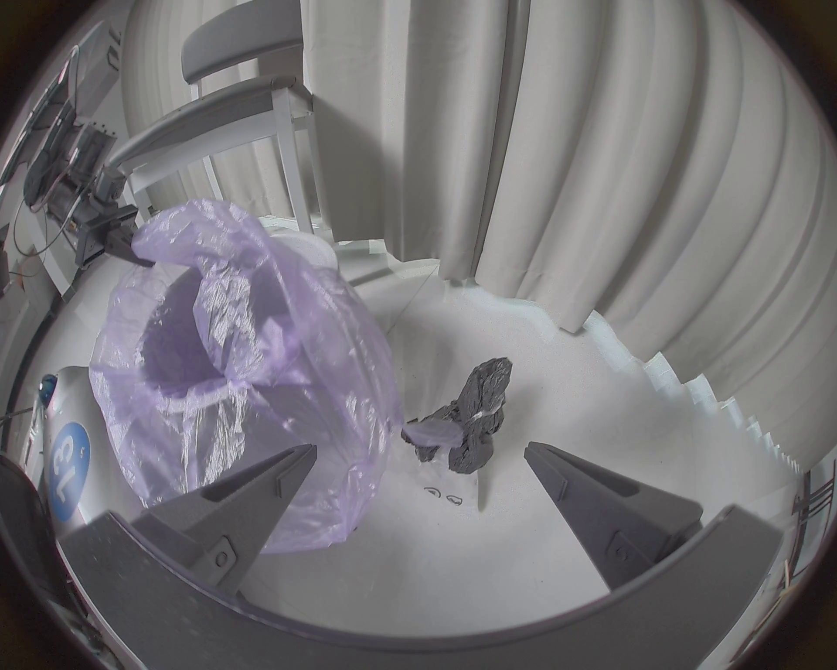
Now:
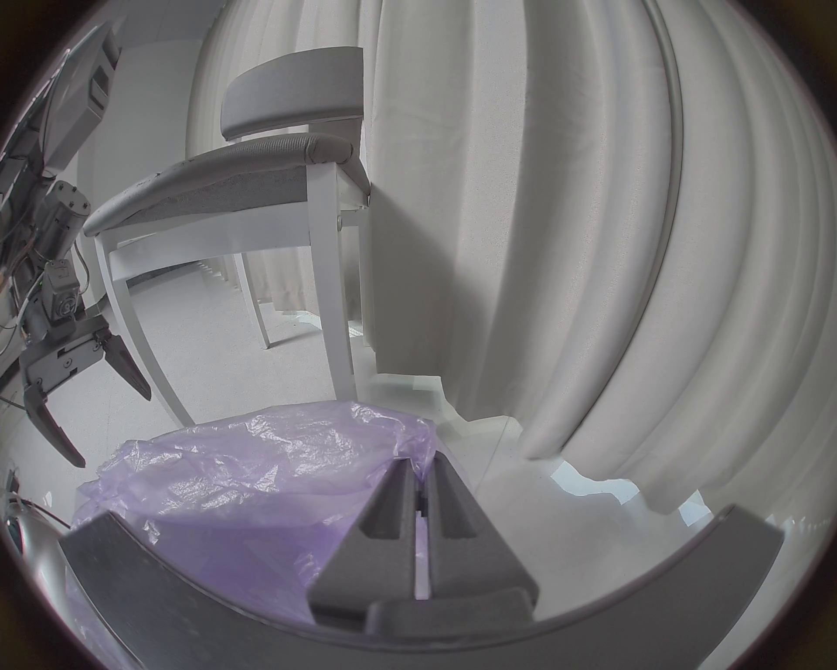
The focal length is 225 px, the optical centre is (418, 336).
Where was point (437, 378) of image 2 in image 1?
[382, 241]
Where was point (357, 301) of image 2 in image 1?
[314, 192]
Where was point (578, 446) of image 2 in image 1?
[483, 268]
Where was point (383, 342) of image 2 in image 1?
[335, 213]
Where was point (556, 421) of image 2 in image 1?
[455, 240]
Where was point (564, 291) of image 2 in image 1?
[451, 148]
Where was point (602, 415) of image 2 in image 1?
[491, 235]
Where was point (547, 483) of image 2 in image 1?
[465, 302]
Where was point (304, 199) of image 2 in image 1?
[271, 109]
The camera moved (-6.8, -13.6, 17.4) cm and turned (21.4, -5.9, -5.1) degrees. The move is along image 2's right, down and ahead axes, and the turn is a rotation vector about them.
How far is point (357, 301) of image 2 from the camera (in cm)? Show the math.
In image 1: (314, 192)
Lens distortion: too large to triangulate
Estimated depth ≈ 67.6 cm
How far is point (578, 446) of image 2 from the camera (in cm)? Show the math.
In image 1: (483, 268)
Lens distortion: too large to triangulate
Estimated depth ≈ 29.9 cm
